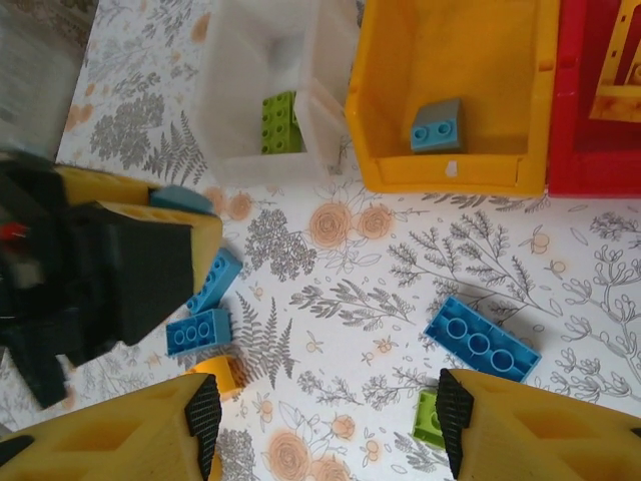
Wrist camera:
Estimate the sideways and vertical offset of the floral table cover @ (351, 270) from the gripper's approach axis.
Right: 2.3 cm, then down: 8.6 cm.
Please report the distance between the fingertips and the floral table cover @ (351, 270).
22.9 cm.
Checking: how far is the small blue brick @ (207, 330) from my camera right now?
36.5 cm.
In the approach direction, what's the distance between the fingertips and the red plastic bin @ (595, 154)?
14.1 cm.
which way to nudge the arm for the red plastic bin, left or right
Right.
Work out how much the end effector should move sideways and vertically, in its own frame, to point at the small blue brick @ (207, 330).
Left: 10.7 cm, then down: 15.9 cm.
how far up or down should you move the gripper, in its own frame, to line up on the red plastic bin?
Up: 2.5 cm.
